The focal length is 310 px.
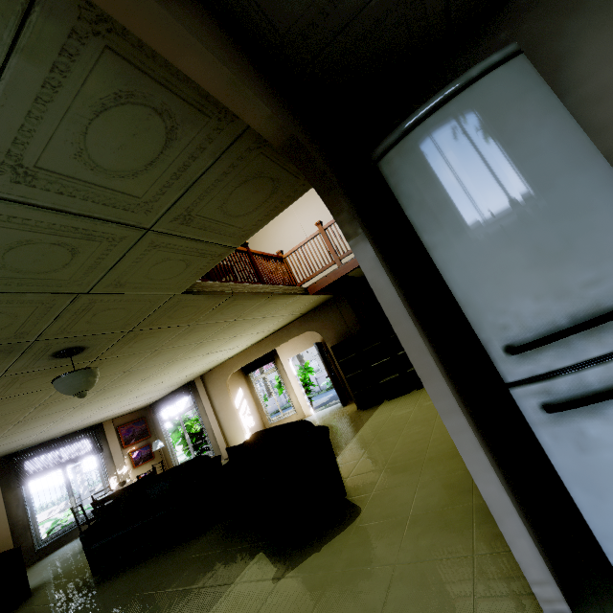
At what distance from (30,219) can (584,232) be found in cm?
277

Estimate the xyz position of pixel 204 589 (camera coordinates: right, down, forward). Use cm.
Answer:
(-92, 255, 277)

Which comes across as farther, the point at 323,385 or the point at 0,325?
the point at 323,385

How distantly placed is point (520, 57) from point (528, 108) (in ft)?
0.78

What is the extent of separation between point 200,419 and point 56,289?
29.3 feet

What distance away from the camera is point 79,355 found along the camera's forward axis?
4.04 metres

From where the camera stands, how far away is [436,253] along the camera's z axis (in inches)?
58.5

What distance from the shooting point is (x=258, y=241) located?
9055 millimetres

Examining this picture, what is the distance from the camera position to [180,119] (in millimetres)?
1624

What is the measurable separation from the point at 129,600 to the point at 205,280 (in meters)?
3.73

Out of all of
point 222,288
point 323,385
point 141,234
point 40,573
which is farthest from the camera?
point 323,385

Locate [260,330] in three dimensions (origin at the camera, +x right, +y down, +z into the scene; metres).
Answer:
(-1.18, 0.62, 7.77)

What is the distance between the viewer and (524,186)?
50.2 inches

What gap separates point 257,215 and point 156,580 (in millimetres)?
4120

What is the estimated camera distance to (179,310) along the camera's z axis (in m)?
4.12

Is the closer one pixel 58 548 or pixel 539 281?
pixel 539 281

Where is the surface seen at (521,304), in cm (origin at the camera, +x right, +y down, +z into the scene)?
(91, -1, 130)

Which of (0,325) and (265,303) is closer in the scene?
(0,325)

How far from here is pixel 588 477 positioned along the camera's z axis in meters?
1.23

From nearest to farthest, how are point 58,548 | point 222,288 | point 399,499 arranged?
point 399,499, point 222,288, point 58,548

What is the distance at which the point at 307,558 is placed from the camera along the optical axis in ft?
8.15

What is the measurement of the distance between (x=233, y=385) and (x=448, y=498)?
990 cm

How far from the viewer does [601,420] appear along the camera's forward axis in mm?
1186
